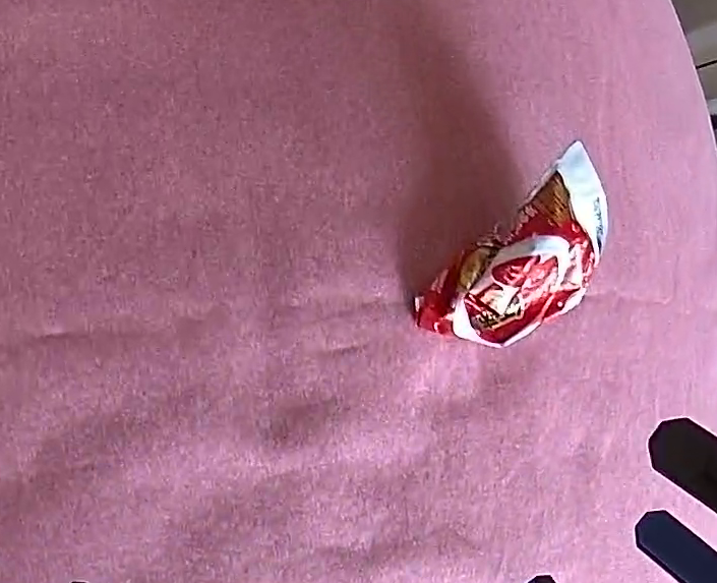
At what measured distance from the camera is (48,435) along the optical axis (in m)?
0.189

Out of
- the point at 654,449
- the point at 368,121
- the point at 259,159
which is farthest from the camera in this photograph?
the point at 368,121

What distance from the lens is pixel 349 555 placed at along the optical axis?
0.234m

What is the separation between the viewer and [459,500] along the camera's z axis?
10.23 inches

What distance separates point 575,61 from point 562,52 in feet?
0.035

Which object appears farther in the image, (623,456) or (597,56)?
(597,56)

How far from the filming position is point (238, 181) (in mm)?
234

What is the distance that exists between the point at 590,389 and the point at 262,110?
21.0 cm

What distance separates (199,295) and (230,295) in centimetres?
1.2

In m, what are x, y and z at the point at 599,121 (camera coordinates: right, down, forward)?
(0.143, -0.107, 0.348)

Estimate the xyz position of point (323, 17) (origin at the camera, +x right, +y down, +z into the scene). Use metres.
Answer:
(-0.013, -0.124, 0.262)

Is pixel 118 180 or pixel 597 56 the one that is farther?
pixel 597 56

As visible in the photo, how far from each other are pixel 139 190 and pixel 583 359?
0.745ft

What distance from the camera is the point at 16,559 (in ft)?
0.577

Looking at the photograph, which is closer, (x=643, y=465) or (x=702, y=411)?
(x=643, y=465)

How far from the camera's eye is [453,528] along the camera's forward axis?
0.255 metres

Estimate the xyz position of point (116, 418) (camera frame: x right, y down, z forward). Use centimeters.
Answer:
(-8.4, 4.2, 20.1)

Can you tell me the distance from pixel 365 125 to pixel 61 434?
173mm

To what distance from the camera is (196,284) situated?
0.221 m

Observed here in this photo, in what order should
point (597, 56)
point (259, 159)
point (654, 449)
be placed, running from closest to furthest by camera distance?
1. point (654, 449)
2. point (259, 159)
3. point (597, 56)

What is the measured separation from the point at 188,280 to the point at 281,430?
0.217 ft

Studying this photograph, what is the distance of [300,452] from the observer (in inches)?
9.14

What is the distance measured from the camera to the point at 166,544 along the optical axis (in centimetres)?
20.3
